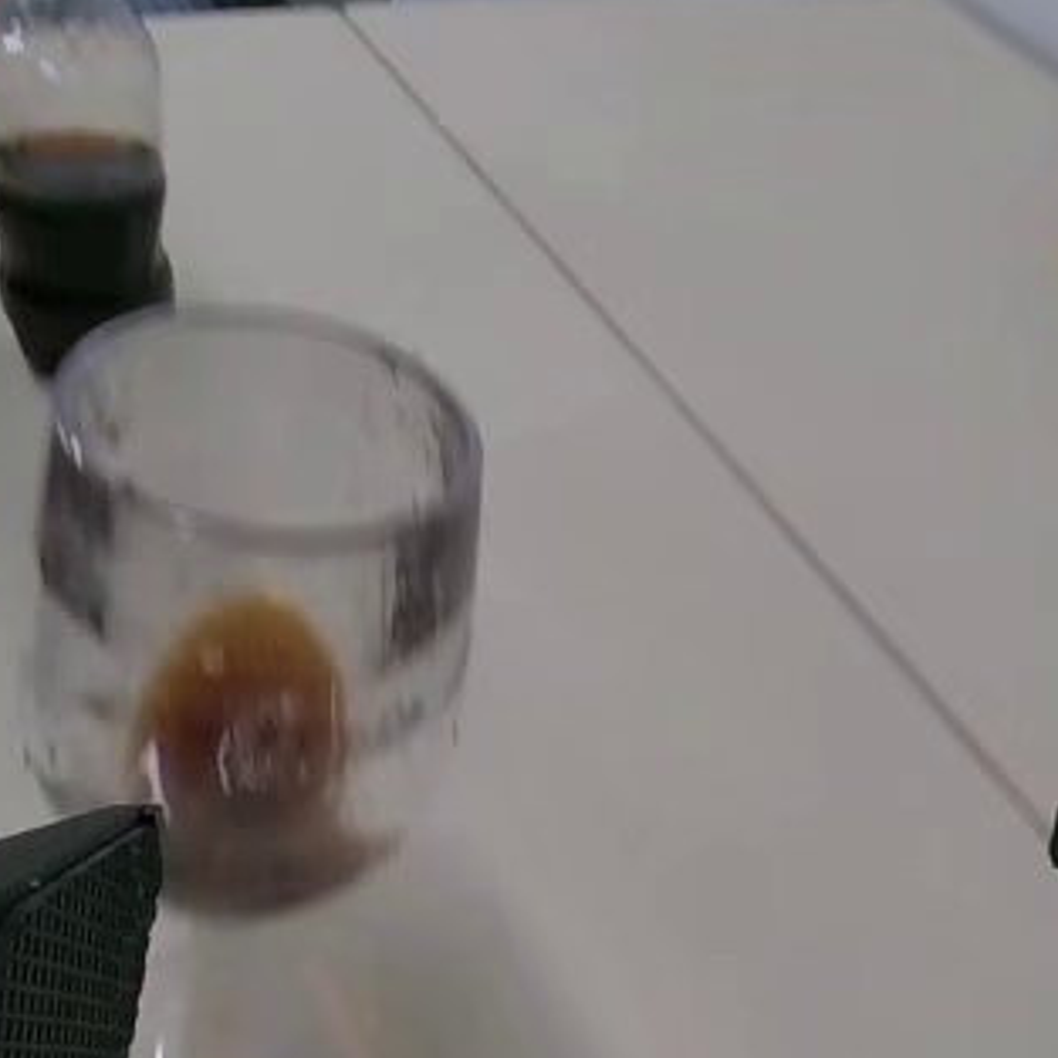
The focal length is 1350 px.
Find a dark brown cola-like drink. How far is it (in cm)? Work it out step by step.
Pixel: (76, 194)
Edges: (1, 259), (158, 233)
Span in pixels = √((158 − 1)² + (259 − 233)²) = 159 px
Physical span ≈ 4.9 cm
Distance from the camera = focal length × physical span ÷ span in pixels = 1350 × 4.9 ÷ 159 = 41.6 cm
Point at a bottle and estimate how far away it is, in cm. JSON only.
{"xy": [62, 69], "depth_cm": 38.2}
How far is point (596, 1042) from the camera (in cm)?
30.5
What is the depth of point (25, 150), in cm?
39.2
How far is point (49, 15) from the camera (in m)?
0.38
